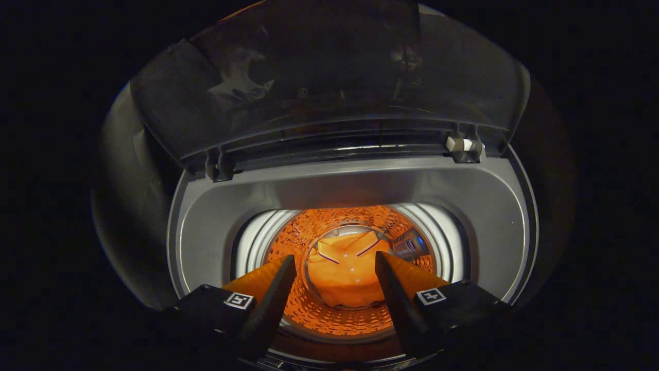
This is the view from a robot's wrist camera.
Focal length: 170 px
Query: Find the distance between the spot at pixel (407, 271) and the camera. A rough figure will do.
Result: 0.10 meters
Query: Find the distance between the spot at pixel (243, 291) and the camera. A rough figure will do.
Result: 0.07 meters
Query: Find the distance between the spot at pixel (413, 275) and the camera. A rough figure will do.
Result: 0.09 meters
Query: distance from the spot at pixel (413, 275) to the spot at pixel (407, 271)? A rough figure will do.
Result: 0.01 meters
